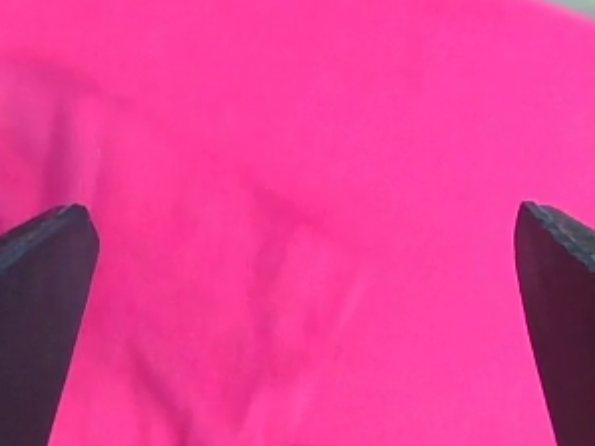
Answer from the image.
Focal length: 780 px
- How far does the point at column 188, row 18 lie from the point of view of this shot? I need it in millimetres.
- 300 millimetres
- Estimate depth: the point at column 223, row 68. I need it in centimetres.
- 30.9 centimetres
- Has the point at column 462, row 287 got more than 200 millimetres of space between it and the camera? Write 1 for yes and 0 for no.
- 1
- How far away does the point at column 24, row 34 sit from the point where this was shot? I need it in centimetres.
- 28.2 centimetres
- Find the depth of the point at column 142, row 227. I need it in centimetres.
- 31.0 centimetres
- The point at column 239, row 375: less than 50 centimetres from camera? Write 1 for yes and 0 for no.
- 1
